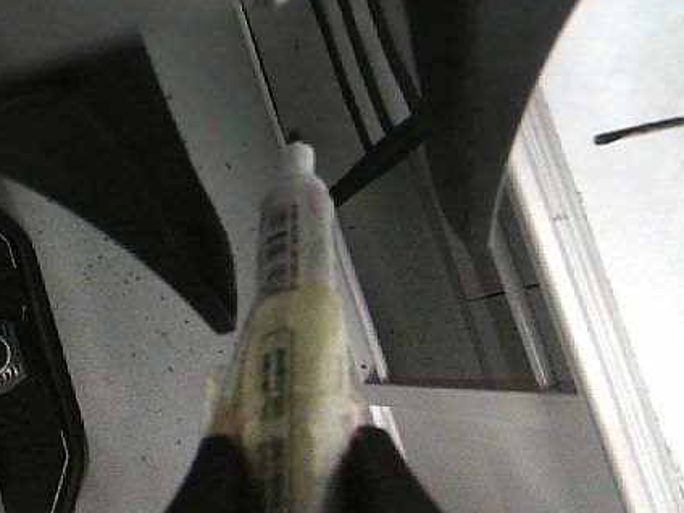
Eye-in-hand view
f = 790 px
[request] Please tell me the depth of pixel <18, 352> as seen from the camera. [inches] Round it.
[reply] 34 inches
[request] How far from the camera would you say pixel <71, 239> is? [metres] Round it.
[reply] 1.04 metres
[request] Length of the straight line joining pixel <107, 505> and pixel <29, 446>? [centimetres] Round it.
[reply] 18 centimetres
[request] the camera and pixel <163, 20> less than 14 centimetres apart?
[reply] yes
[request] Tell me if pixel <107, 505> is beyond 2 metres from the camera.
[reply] no
